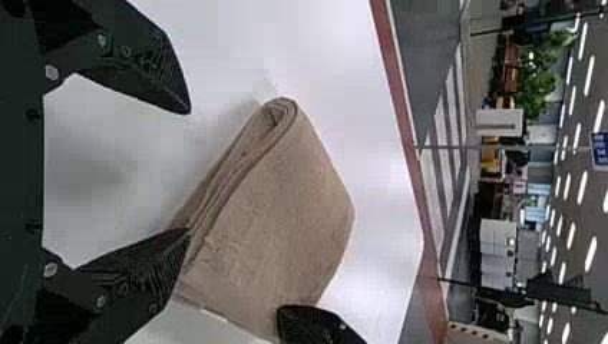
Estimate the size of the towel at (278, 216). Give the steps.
Physical size ≈ 18.3 cm
Edges: (208, 310), (326, 153)
Apparent size = √((326 − 208)² + (310 − 153)²) = 196 px
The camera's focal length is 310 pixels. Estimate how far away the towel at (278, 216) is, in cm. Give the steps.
Distance = focal length × physical size ÷ apparent size = 310 × 18.3 ÷ 196 = 28.9 cm
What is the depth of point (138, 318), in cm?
13.7
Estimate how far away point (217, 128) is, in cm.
26.8
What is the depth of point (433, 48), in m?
4.120
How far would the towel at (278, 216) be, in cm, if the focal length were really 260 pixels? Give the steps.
Distance = focal length × physical size ÷ apparent size = 260 × 18.3 ÷ 196 = 24.3 cm
